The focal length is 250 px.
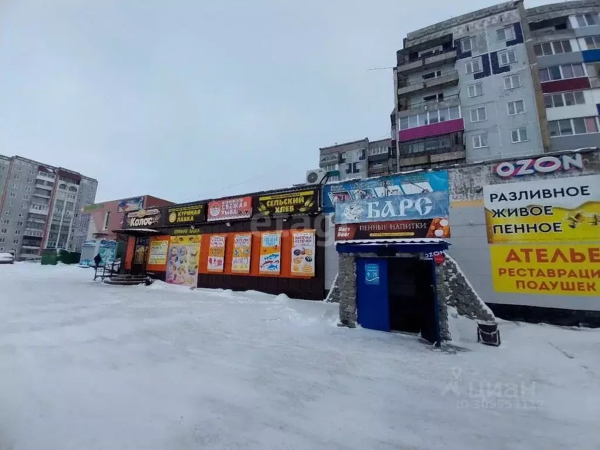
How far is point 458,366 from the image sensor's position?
521cm

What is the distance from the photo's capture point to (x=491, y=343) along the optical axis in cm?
666

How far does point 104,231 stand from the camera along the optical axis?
1267 inches

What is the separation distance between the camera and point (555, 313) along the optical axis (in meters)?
8.38

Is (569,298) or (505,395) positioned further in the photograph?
(569,298)

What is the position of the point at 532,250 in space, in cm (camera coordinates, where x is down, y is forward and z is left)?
(90, 888, -824)

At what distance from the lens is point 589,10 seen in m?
24.4

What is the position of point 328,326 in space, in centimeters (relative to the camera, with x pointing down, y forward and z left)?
(335, 827, -94)

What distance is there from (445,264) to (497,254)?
181 cm

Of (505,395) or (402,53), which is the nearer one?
(505,395)

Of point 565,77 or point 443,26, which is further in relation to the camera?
point 443,26

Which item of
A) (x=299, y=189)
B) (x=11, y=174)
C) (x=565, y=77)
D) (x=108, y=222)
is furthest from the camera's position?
(x=11, y=174)

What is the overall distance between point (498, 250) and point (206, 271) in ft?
49.7

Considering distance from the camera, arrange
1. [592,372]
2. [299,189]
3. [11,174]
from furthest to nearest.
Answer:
[11,174] → [299,189] → [592,372]

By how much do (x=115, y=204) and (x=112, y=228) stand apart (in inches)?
145

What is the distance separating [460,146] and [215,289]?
2505 cm

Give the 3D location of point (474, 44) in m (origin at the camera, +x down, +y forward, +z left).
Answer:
(-18.69, 25.98, -18.14)

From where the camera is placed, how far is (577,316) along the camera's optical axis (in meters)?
8.14

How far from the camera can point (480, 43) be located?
25734 millimetres

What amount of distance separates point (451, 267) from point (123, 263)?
2309cm

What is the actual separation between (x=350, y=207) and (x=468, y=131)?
22627 mm

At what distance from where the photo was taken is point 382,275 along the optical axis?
800 centimetres

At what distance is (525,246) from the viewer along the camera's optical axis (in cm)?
899
